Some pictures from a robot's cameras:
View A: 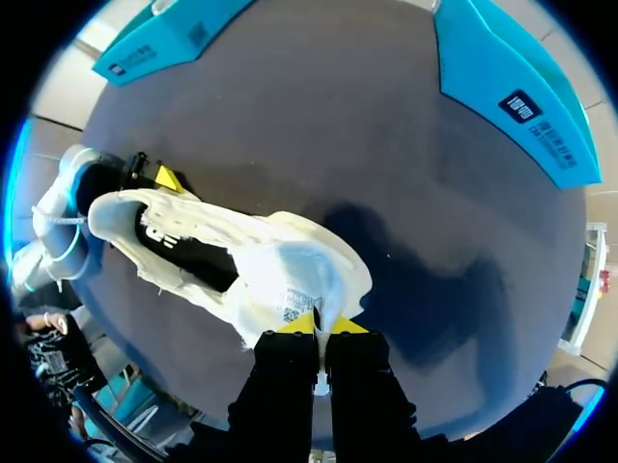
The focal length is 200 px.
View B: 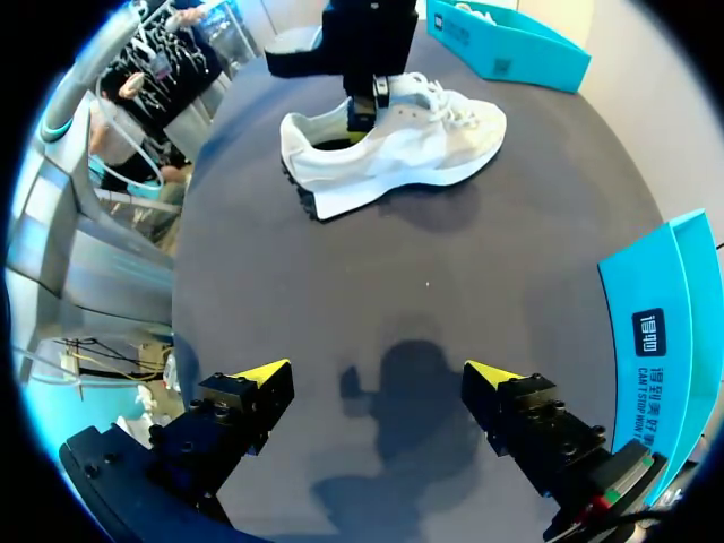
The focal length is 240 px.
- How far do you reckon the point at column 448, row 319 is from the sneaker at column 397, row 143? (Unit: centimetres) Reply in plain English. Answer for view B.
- My estimate is 18.2 centimetres.
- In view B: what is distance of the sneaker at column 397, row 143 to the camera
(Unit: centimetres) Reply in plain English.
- About 19.9 centimetres from the camera.
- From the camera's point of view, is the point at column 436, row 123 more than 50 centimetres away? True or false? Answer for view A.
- false
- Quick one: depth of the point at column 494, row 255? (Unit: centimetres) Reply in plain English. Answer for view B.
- 24.2 centimetres, roughly.
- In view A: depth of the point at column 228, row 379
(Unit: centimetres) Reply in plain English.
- It's roughly 22.5 centimetres from the lens.
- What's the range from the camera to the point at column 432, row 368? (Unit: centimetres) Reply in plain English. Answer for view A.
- 21.5 centimetres, roughly.
